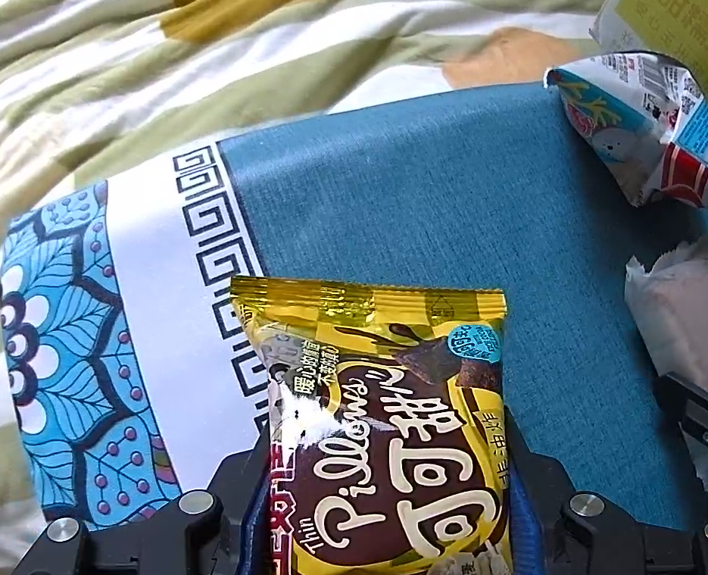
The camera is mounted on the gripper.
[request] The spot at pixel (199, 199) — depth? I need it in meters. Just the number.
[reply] 0.202
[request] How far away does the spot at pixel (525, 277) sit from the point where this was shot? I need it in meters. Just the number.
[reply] 0.201
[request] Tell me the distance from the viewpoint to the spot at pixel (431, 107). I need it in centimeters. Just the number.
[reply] 24.4
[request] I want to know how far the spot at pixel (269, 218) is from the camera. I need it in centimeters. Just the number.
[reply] 20.2
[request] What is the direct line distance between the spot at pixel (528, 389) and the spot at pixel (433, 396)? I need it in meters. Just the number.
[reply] 0.101
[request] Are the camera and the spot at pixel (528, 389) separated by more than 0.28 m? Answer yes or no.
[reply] No
